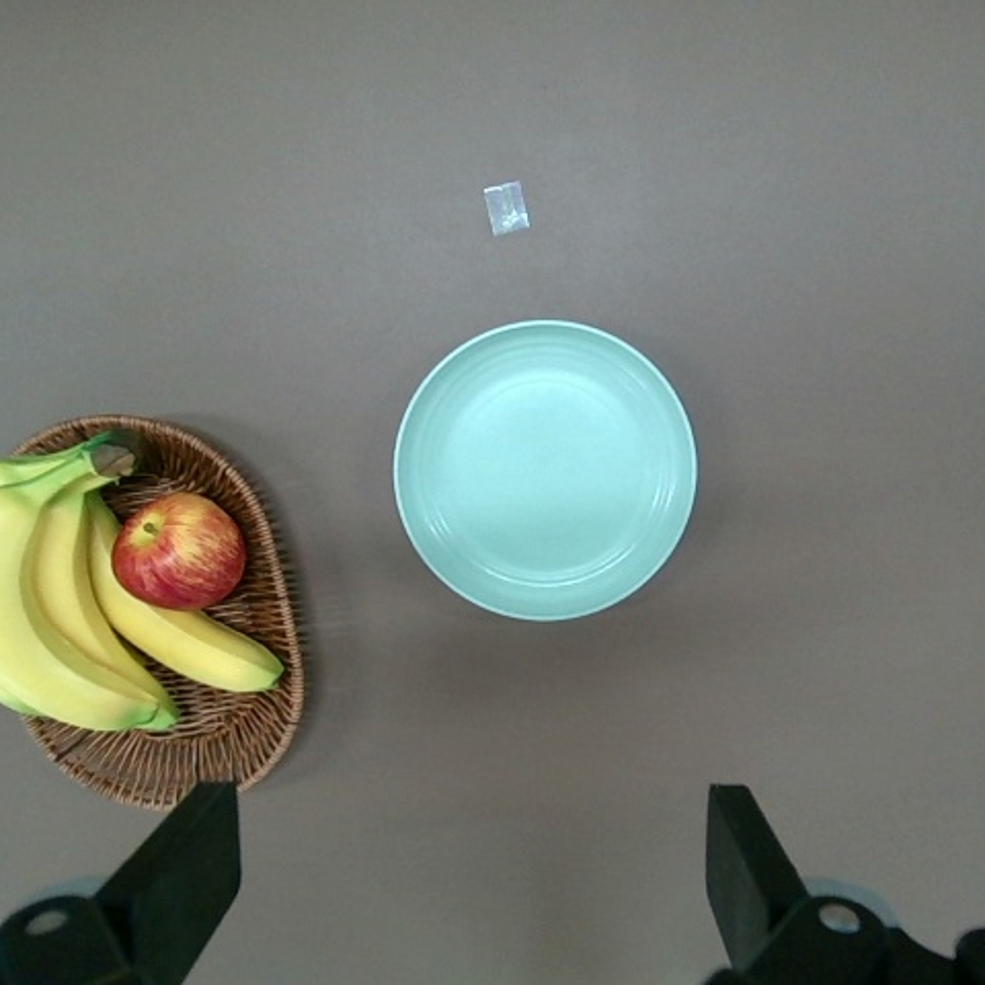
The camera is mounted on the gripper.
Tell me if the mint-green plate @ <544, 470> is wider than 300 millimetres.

no

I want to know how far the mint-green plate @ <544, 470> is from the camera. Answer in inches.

around 21.1 inches

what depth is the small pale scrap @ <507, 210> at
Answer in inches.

around 20.0 inches

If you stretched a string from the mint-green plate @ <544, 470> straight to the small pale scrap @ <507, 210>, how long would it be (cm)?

around 17.0 centimetres

